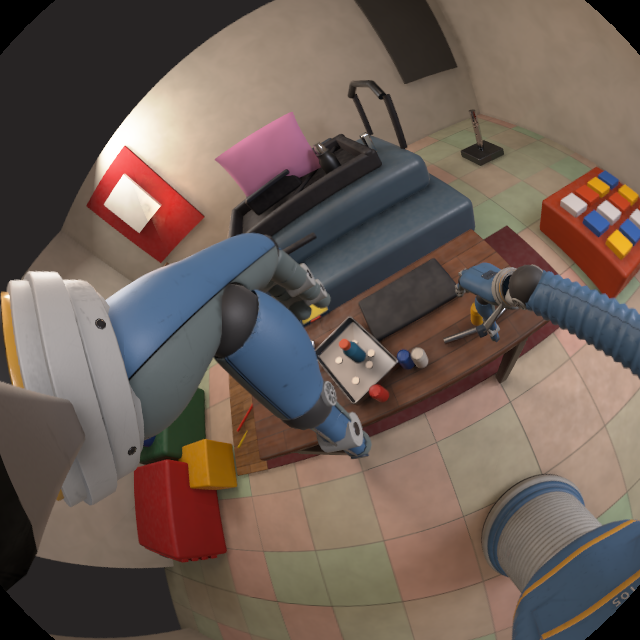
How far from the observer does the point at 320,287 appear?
288 mm

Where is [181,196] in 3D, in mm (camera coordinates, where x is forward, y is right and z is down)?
(2711, -1852, -1652)

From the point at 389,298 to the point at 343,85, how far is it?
3035 millimetres

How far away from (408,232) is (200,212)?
9.307 ft

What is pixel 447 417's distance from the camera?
127.4cm

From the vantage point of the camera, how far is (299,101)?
2195mm

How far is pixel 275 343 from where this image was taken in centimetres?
11.9

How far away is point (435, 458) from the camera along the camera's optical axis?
1.19 meters

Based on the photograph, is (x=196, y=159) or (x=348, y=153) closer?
(x=348, y=153)

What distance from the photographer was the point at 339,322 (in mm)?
1007

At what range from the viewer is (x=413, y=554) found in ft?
3.04

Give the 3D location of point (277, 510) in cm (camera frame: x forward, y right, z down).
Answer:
(149.2, -32.1, 144.0)

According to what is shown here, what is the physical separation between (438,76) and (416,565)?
16.562 ft

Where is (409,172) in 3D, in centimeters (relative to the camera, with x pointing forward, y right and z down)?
(150.9, 64.5, -106.3)

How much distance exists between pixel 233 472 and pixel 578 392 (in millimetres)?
2616

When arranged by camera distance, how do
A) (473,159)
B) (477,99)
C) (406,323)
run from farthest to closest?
1. (477,99)
2. (473,159)
3. (406,323)

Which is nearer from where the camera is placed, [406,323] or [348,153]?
[406,323]

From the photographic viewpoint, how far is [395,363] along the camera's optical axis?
745 millimetres

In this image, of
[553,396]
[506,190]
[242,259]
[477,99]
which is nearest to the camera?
[242,259]

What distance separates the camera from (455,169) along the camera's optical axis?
2.16 metres

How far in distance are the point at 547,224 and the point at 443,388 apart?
1708 mm

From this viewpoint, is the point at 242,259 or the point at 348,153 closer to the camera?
the point at 242,259

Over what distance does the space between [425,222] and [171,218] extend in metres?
3.21
